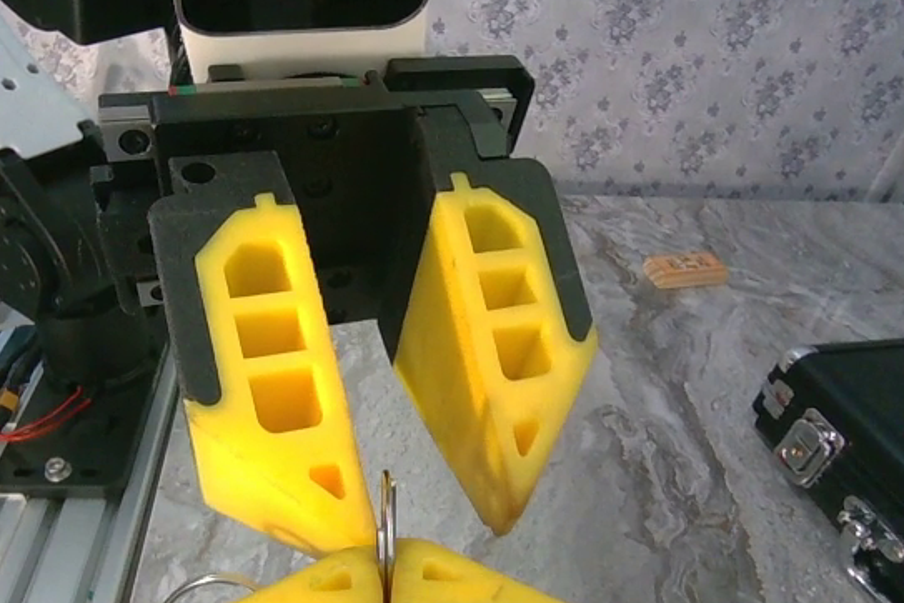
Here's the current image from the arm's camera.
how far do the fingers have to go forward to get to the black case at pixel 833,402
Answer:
22.4 cm.
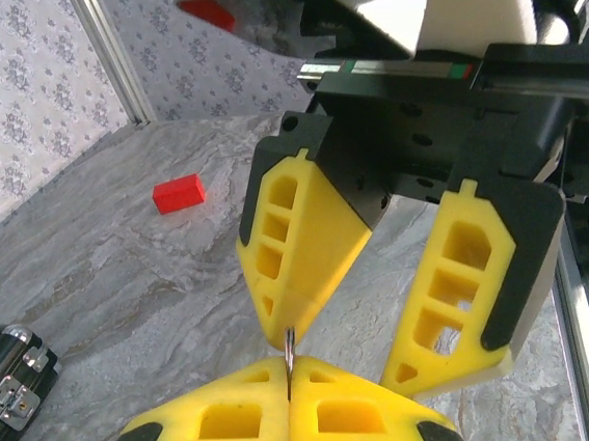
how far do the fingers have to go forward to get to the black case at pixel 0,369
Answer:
15.6 cm.
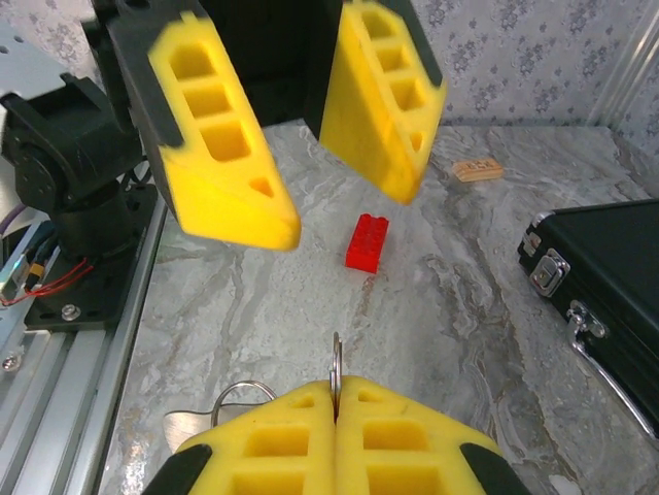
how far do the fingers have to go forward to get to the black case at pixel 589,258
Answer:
22.4 cm.
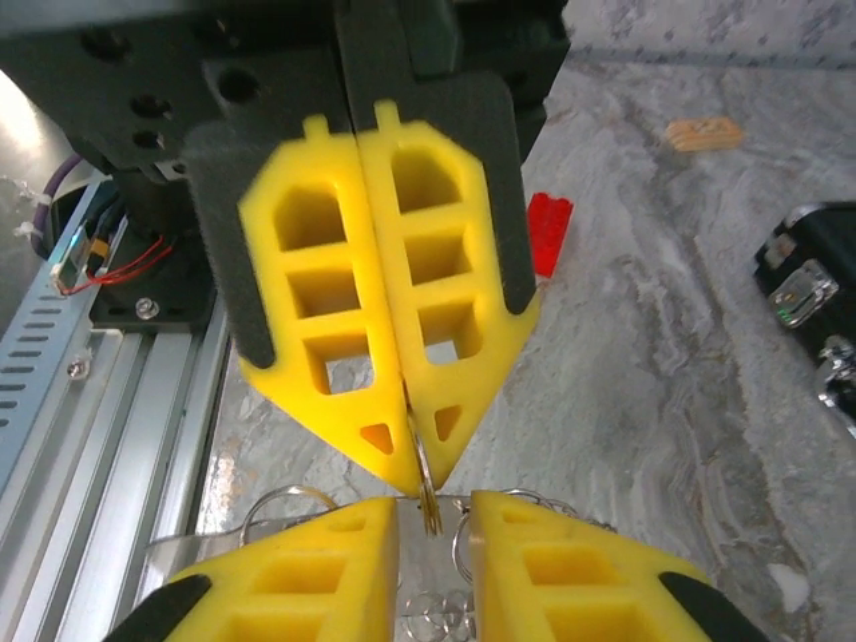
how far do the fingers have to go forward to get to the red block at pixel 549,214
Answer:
30.7 cm.
